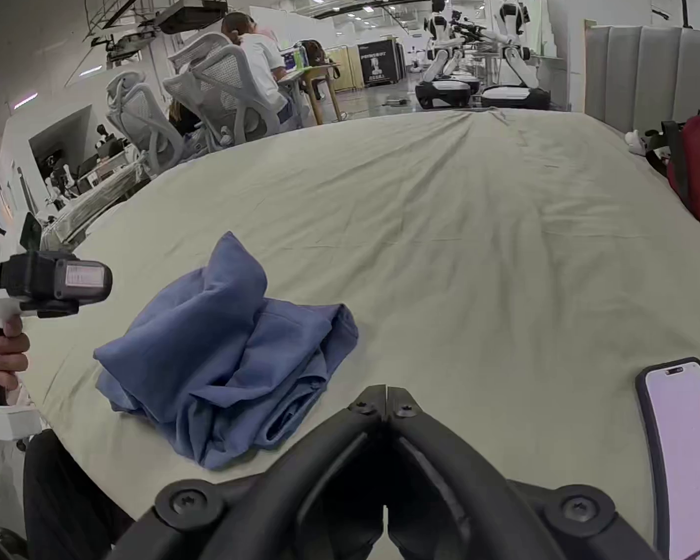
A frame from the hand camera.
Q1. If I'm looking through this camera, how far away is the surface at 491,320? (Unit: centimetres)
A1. ~21.3 centimetres

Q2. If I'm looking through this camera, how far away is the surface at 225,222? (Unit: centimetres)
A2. ~47.7 centimetres

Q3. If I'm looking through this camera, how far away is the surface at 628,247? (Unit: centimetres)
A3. ~21.6 centimetres

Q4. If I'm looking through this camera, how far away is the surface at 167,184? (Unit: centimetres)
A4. ~95.4 centimetres

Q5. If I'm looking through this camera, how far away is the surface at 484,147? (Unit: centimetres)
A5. ~49.5 centimetres

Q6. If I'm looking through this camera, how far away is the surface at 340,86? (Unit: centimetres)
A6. ~621.7 centimetres

